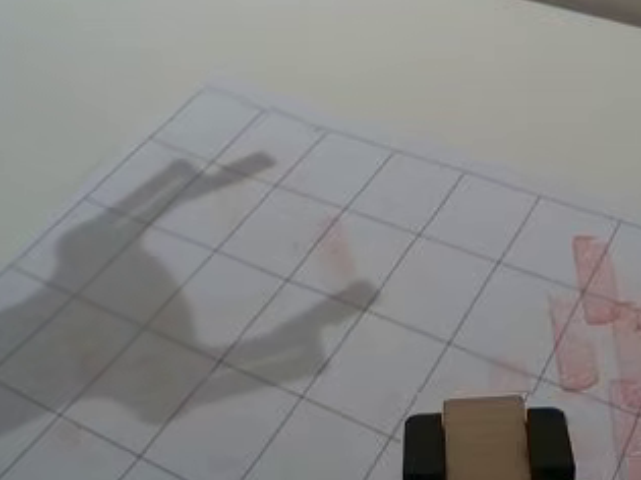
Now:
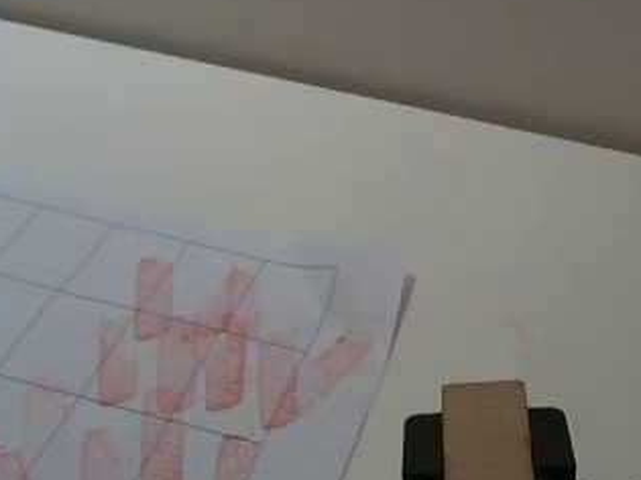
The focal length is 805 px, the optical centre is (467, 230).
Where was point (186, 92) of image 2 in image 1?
[588, 61]
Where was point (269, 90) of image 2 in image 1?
out of view
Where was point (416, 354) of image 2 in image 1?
out of view
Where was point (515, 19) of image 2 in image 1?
out of view
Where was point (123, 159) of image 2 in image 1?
[540, 129]
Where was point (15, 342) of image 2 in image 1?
[465, 313]
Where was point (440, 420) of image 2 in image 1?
on the gripper
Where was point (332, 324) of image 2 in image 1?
out of view
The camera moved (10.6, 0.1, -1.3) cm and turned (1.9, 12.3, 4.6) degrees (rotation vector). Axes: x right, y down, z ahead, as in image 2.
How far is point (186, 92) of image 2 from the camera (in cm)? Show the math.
In image 1: (588, 61)
Lens distortion: small
Without the rotation = (588, 61) rotated by (-1.9, -12.3, -4.6) degrees = (401, 88)
Parallax in x = 401 - 186 = 215 px
Pixels from centre = 401 - 467 = -66 px
Depth = (focal length * move right - pixels from centre * move ahead) / parallax = (805 * 10.6 - (-66) * (-1.3)) / 215 = (8533 - 85.8) / 215 = 8447.2 / 215 = 39.3 cm
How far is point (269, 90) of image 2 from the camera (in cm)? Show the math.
In image 1: out of view, so can't triangulate
Depth by eye ≈ 39.5 cm
